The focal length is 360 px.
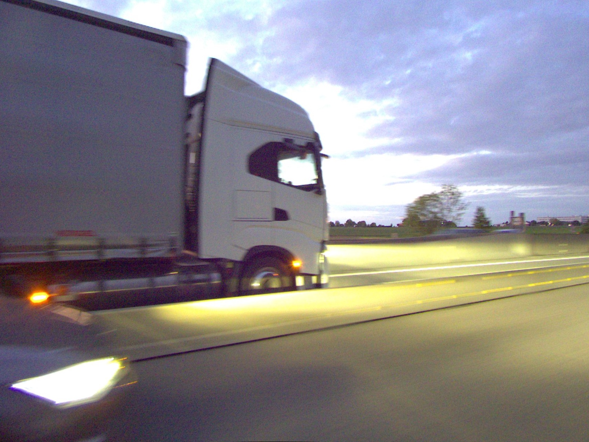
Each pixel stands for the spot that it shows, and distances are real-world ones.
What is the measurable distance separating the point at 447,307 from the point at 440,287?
1.36 feet

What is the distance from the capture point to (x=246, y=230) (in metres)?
5.77

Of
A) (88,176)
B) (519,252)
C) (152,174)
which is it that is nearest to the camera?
(88,176)

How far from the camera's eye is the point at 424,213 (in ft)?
167

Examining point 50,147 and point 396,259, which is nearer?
point 50,147

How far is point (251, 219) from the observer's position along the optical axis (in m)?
5.68

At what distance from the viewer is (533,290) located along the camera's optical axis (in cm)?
865

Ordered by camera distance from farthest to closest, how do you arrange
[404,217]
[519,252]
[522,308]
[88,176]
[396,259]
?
[404,217] > [519,252] > [396,259] > [522,308] > [88,176]

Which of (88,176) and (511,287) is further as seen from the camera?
(511,287)

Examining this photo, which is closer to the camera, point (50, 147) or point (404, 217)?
point (50, 147)

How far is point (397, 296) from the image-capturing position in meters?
6.06

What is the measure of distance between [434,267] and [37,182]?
12.2 meters

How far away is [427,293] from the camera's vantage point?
6.48 metres

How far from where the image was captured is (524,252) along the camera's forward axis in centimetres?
1862

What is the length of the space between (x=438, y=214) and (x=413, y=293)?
48.3m

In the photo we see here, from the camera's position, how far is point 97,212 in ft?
14.9

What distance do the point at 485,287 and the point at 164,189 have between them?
6510 mm

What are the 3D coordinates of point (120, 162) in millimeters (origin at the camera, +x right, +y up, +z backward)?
(-2287, 743, -4681)

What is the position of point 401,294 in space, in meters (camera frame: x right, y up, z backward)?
(1.77, -1.18, -6.11)

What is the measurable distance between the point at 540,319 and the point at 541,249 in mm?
16260

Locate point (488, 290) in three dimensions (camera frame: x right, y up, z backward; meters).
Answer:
(3.97, -1.38, -7.60)

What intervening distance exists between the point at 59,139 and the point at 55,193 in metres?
0.63

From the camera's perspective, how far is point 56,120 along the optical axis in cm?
420
